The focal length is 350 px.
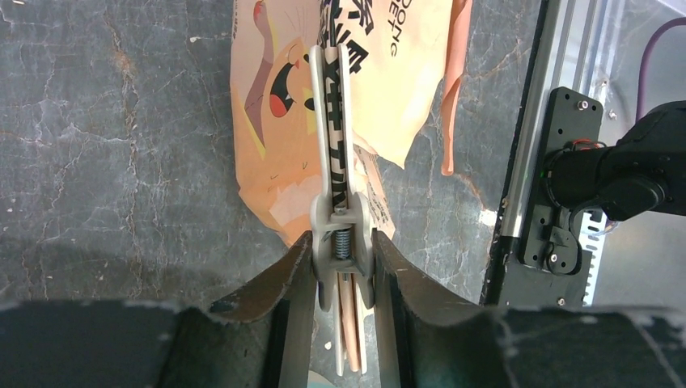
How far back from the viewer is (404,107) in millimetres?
202

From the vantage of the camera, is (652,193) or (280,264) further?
(652,193)

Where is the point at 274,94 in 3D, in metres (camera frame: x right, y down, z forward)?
(-0.046, -0.062, 0.215)

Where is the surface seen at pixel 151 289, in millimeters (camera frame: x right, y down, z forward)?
(-157, 76, 277)

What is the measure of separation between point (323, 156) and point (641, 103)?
1.523ft

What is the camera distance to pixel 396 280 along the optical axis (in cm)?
9.1

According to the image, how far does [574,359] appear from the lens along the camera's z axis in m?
0.031

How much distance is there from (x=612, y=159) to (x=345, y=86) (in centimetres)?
27.1

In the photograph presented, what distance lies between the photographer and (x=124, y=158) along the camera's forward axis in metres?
0.271

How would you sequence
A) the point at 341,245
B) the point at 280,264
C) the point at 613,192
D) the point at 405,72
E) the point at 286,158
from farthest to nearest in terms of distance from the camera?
1. the point at 613,192
2. the point at 286,158
3. the point at 405,72
4. the point at 341,245
5. the point at 280,264

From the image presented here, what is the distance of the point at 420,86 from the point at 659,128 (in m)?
0.211

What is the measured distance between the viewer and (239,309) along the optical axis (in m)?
0.071

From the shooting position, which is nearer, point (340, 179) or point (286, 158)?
point (340, 179)

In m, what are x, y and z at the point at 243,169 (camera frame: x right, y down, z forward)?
(-0.075, -0.018, 0.248)

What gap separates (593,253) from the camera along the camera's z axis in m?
0.403

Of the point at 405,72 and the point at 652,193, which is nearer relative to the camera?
the point at 405,72

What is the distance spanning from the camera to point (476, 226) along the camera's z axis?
36.2 cm

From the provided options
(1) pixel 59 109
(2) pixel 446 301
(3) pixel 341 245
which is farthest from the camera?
(1) pixel 59 109

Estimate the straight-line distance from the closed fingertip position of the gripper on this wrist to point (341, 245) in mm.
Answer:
16

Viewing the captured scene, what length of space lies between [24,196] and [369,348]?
305 mm

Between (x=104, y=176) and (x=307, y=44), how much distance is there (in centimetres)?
19.4

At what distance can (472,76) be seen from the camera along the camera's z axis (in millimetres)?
360

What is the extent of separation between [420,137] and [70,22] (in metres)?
0.301

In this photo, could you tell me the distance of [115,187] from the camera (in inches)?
10.62

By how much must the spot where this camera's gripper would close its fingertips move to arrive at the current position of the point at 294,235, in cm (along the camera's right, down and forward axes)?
(-2.9, 0.5, 4.9)

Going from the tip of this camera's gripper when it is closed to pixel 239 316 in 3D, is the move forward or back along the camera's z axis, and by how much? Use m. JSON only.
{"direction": "back", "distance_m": 0.084}

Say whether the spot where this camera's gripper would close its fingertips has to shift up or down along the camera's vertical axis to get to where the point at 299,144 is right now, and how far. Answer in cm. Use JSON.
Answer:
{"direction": "up", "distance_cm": 4.9}
